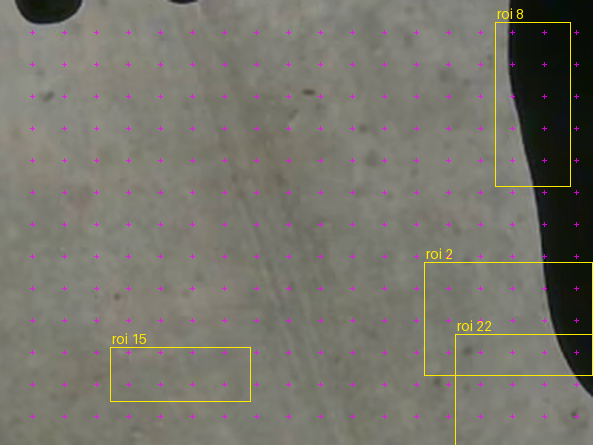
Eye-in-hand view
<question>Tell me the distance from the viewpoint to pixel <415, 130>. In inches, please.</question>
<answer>30.1 inches</answer>
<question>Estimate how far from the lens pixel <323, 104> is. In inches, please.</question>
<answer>29.2 inches</answer>
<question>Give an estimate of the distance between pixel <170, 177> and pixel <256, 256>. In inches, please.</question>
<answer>3.8 inches</answer>
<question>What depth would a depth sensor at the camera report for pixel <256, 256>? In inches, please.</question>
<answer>27.9 inches</answer>
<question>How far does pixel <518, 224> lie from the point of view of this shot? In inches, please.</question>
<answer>30.8 inches</answer>
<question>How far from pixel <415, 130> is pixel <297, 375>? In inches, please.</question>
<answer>9.4 inches</answer>
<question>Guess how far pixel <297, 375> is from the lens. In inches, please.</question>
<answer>27.9 inches</answer>
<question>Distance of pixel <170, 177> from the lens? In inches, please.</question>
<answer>27.4 inches</answer>
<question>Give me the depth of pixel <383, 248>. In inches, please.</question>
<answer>29.2 inches</answer>
